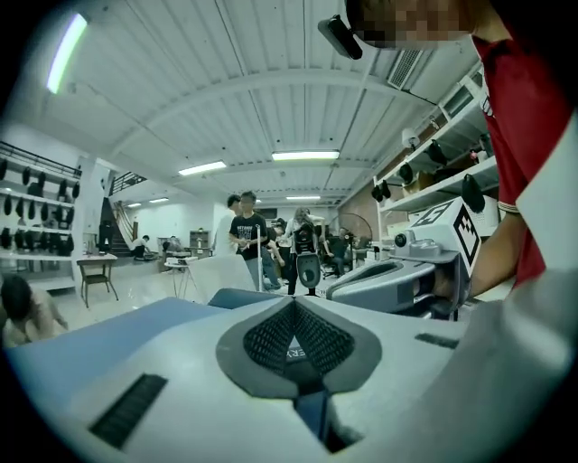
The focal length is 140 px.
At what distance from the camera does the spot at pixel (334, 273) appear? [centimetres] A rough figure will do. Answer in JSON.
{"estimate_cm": 339}
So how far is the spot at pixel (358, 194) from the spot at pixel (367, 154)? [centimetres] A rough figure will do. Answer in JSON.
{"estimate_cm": 159}
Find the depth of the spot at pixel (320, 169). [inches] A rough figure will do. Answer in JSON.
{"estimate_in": 137}
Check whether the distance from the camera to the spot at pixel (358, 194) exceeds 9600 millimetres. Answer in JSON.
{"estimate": false}
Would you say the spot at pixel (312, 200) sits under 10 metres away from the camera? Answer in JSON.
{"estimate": true}
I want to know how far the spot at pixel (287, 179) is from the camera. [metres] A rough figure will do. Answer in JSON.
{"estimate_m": 4.08}
